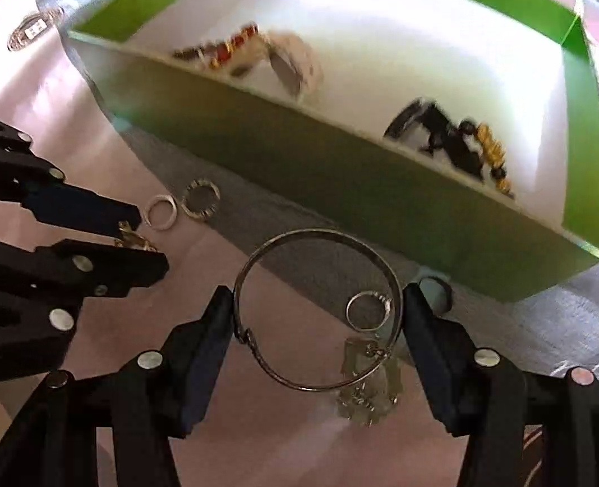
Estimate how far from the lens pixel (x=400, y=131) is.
That's 16.0 cm.

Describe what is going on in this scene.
Black gripper jaws hold a thin metal bangle above a surface covered with pale pink cloth. Several rings and other small pieces of jewelry lie around it. A green box with a white inside sits at the top of the view, with a few beaded and dark items in it.

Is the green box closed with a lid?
No, it is open.

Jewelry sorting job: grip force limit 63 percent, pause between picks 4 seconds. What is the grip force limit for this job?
63 percent

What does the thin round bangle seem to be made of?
Metal

